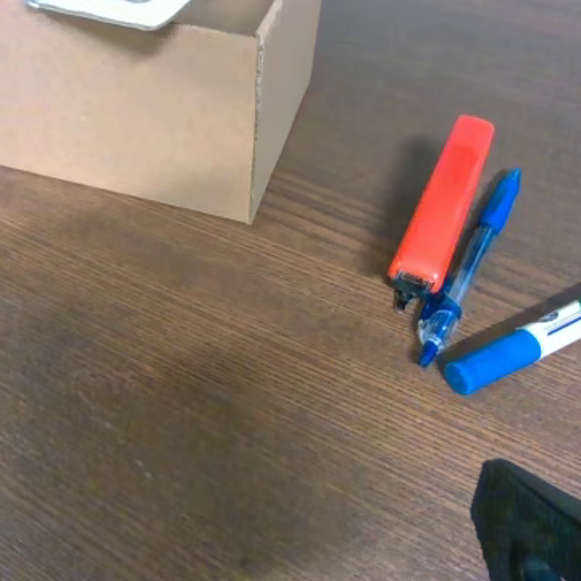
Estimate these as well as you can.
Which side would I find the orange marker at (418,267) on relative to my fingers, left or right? right
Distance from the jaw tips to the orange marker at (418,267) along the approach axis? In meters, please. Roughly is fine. 0.13 m
